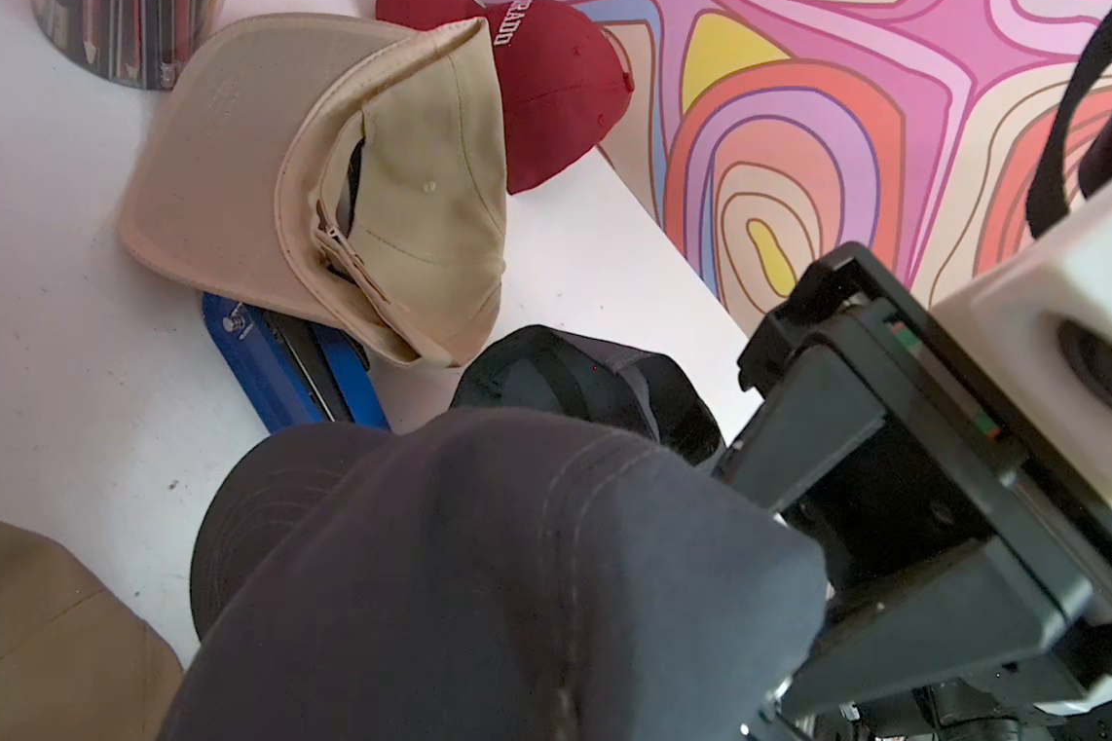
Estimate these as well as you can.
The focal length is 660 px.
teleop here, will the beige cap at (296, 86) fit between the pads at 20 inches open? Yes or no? yes
